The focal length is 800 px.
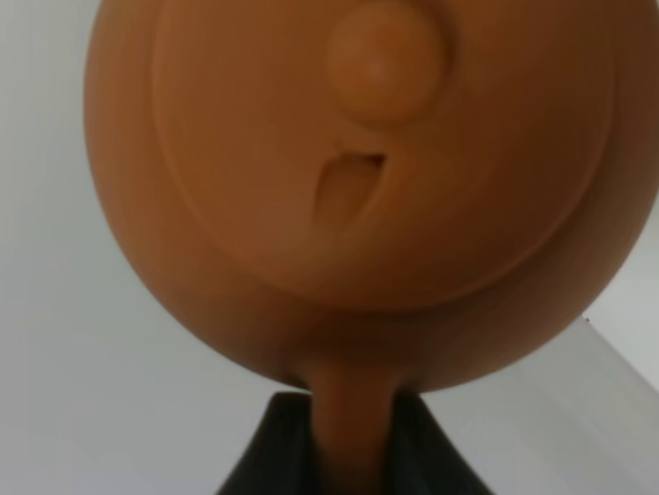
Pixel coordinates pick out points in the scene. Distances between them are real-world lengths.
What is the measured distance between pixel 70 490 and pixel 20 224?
119 mm

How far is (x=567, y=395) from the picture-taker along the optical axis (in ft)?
1.12

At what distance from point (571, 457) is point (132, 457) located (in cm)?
18.8

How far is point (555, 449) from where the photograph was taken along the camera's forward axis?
34.5 cm

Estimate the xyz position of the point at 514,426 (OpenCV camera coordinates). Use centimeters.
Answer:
(7.9, 7.7, 34.8)

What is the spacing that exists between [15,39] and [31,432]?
0.17 metres

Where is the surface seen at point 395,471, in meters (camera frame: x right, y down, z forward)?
(0.008, 0.028, 0.100)

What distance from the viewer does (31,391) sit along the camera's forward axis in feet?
1.15

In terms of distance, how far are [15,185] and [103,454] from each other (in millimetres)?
122

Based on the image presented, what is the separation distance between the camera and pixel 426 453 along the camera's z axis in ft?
0.33

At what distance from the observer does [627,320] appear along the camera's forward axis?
30.8cm

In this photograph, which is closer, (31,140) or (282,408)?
(282,408)

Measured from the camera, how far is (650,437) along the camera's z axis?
33.3cm

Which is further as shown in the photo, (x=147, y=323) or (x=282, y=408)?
(x=147, y=323)

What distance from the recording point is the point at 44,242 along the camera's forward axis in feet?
1.12

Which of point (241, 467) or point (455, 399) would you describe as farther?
point (455, 399)

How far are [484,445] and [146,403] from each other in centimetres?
14.7

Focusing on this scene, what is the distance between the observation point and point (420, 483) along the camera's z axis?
0.09 metres

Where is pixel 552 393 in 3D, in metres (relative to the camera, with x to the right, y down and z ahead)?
(0.094, 0.062, 0.343)

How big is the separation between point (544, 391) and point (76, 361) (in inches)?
7.90

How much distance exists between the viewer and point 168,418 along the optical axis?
351 millimetres
